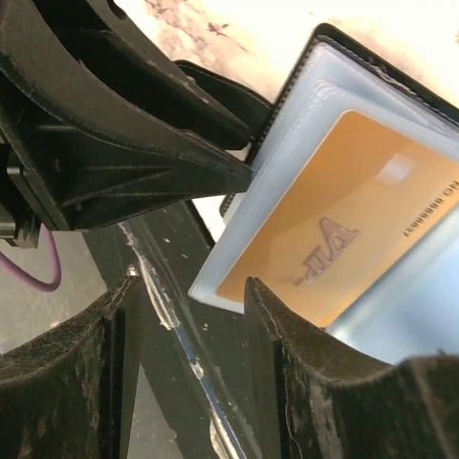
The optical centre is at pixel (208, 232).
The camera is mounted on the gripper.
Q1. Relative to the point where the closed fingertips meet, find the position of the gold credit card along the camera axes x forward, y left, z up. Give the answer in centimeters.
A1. (-1.3, -6.1, 3.4)

